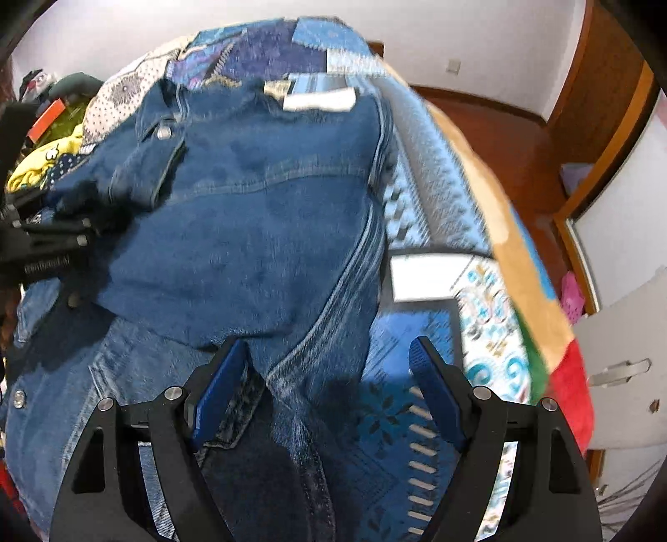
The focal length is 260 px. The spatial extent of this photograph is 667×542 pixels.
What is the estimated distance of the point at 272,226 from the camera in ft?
0.433

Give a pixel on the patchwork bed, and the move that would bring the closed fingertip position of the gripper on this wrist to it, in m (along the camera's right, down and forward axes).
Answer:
(421, 234), offset (0.059, -0.062, 0.022)

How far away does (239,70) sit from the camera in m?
0.338

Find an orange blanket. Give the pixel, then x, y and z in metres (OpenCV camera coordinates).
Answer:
(496, 217), at (0.139, -0.047, 0.171)

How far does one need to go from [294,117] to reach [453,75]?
1562 millimetres

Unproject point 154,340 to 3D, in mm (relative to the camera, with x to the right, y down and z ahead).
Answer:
(-99, 38, 122)

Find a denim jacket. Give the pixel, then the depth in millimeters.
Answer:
[259, 200], 142 millimeters

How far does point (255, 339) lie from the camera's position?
4.58 inches

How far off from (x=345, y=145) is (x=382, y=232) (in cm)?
5.8

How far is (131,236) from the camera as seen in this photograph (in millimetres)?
142

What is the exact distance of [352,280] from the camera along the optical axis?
0.132 meters

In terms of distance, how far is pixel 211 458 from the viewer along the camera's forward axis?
0.090m

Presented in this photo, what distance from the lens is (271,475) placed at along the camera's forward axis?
0.293 ft

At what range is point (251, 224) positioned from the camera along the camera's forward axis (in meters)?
0.133

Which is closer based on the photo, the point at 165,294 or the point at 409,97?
the point at 165,294

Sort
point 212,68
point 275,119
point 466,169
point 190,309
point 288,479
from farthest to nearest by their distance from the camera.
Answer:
point 212,68 → point 275,119 → point 466,169 → point 190,309 → point 288,479

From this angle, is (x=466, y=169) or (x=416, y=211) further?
(x=466, y=169)

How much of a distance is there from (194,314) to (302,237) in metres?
0.070

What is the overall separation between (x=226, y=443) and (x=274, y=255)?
9.6 cm

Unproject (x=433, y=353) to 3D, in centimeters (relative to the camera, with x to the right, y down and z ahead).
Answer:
(4.3, 3.1, 9.2)
